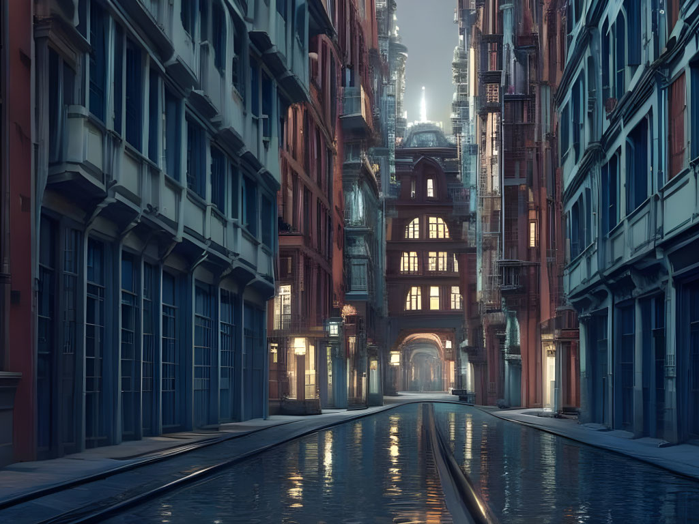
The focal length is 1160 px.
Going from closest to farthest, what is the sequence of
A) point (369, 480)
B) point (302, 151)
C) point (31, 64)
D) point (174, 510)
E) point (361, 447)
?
point (174, 510)
point (369, 480)
point (31, 64)
point (361, 447)
point (302, 151)

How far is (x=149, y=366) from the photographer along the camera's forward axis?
26361 mm

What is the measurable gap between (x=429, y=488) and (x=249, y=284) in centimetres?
2403

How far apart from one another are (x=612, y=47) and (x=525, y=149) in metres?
27.1

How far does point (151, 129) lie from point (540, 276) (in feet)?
106

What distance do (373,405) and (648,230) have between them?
1807 inches

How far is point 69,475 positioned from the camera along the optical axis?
1501cm

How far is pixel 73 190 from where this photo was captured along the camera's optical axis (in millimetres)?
19940

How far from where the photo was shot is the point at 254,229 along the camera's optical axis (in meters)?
38.0

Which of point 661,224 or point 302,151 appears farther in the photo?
point 302,151

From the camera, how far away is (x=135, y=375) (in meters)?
25.1

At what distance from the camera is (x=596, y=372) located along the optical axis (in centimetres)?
3599

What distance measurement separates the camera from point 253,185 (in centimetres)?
3788

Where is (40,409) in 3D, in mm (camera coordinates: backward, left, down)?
(-19053, 5060, 2410)

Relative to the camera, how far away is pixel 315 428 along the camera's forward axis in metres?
30.8

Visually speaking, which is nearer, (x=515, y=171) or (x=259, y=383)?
(x=259, y=383)

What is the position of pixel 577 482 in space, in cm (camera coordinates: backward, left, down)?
(-1468, -289, 280)

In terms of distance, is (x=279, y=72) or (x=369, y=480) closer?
(x=369, y=480)

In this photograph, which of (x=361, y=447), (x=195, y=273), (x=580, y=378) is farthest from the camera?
(x=580, y=378)

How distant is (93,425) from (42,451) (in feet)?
10.9

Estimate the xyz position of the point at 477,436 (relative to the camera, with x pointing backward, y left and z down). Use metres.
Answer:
(-27.74, -3.06, 4.18)

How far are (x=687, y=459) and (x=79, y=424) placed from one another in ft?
34.3

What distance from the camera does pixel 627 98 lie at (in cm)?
2848
